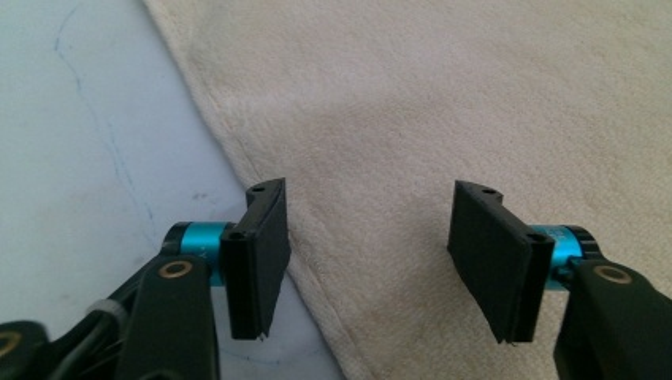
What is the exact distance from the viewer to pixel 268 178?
0.384 feet

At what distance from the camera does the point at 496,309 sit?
7.3 cm

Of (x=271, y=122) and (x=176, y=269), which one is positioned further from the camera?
(x=271, y=122)

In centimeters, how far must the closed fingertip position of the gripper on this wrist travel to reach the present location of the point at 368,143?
2.7

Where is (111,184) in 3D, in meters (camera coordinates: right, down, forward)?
(-0.074, -0.002, 0.113)

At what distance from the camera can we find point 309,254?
10.7cm

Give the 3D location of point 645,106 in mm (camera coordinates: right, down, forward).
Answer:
(126, -34, 139)

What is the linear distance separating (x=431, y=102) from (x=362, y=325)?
0.086 m

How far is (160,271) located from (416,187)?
0.271 feet

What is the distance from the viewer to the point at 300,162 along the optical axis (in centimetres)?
12.0

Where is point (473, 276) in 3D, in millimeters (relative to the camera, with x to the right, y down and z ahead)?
(33, 21, 82)

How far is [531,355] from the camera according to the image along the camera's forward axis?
9.2 cm

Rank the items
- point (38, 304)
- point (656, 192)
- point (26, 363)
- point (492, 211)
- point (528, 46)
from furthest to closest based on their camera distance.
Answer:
point (528, 46) > point (656, 192) > point (38, 304) > point (492, 211) > point (26, 363)

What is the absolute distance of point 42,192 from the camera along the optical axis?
0.365ft

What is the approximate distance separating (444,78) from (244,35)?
0.276 ft

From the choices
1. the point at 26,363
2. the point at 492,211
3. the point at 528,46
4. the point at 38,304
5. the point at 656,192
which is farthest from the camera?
the point at 528,46

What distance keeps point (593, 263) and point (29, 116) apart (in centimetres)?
17.4

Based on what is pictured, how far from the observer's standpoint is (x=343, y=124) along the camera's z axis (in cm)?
12.7

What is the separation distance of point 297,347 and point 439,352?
4.1 cm

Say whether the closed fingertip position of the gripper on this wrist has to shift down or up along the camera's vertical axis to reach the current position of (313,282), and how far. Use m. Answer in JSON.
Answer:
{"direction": "down", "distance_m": 0.021}

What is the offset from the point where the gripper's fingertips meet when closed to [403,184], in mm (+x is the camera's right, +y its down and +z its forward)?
(14, -9, 5)

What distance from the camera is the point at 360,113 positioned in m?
0.130

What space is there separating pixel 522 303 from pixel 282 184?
6.0 centimetres

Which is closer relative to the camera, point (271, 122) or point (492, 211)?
point (492, 211)

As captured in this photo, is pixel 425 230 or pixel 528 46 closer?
pixel 425 230

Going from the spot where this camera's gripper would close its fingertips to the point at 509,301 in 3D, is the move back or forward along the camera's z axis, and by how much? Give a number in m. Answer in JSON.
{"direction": "back", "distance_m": 0.045}

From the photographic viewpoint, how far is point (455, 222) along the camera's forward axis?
9.0 centimetres
